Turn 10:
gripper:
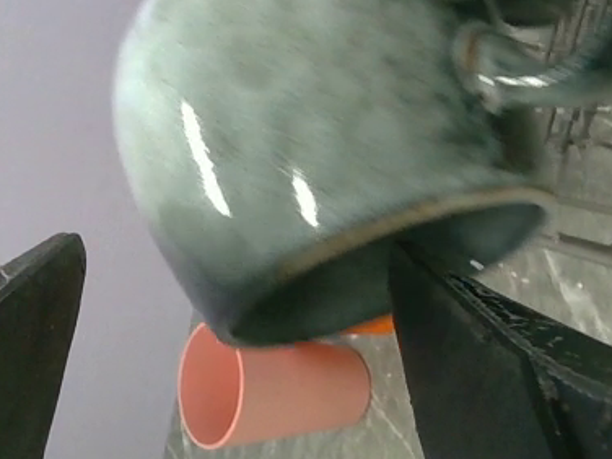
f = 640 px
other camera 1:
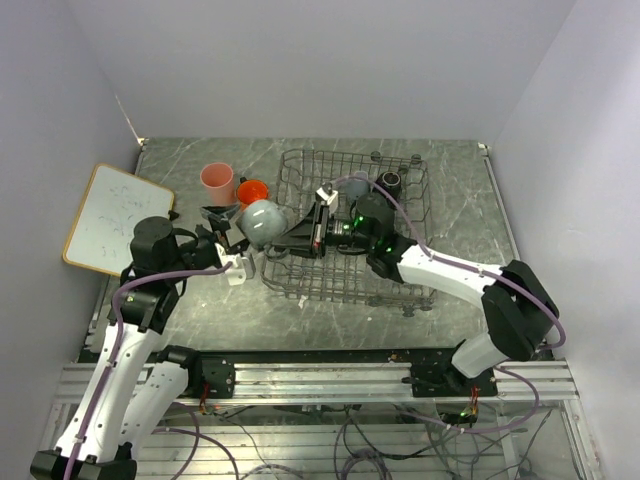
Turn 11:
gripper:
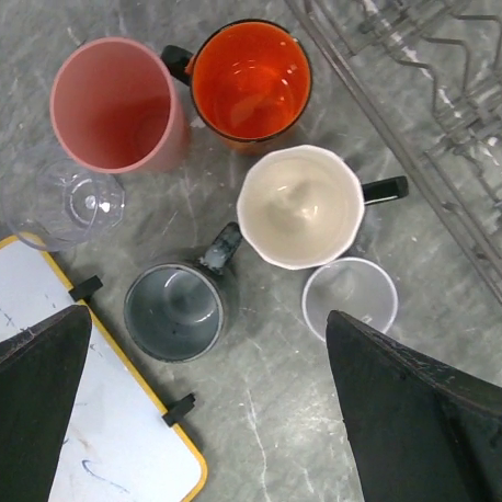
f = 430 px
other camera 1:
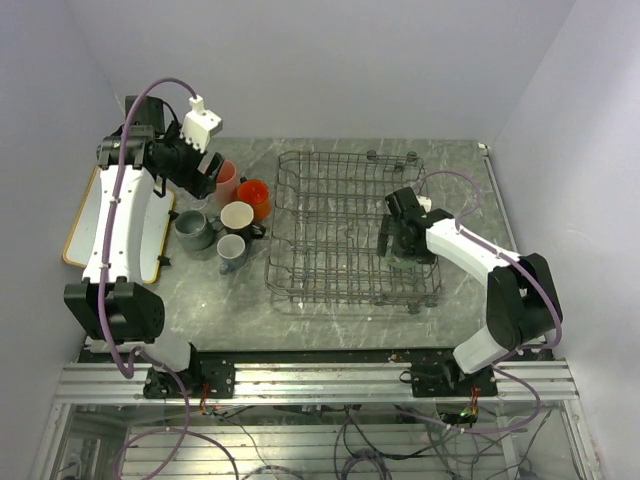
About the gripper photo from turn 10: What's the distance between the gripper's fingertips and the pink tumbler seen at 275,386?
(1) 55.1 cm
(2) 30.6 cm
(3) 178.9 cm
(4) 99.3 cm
(2) 30.6 cm
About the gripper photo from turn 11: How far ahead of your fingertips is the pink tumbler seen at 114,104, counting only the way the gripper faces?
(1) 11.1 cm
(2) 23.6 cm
(2) 23.6 cm
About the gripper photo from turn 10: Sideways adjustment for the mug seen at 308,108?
Right: 1.1 cm.
